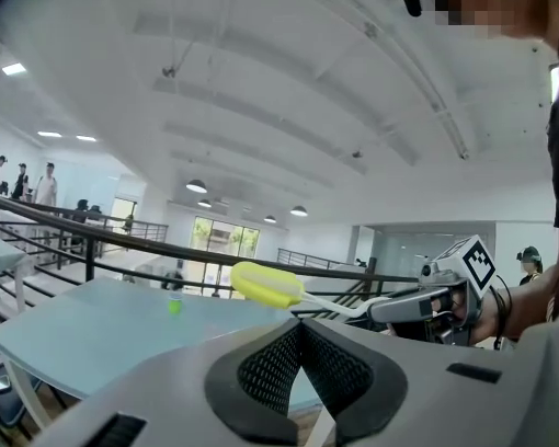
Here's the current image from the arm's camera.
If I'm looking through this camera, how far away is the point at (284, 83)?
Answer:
The depth is 2.35 m.
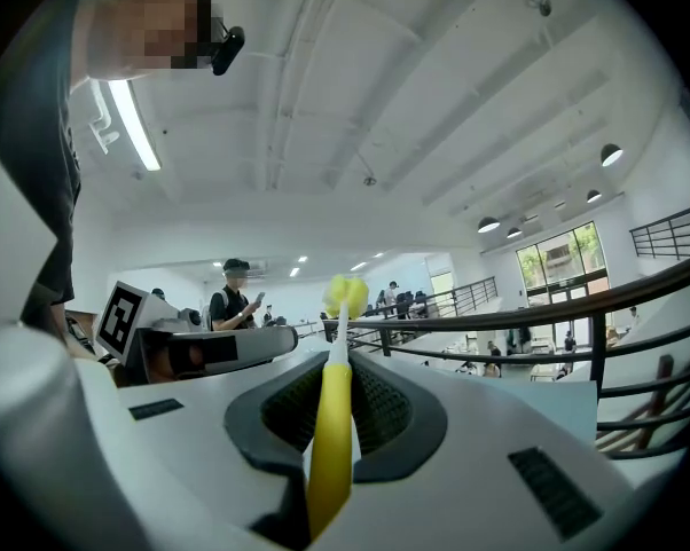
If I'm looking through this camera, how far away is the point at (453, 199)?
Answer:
The depth is 4.07 m.
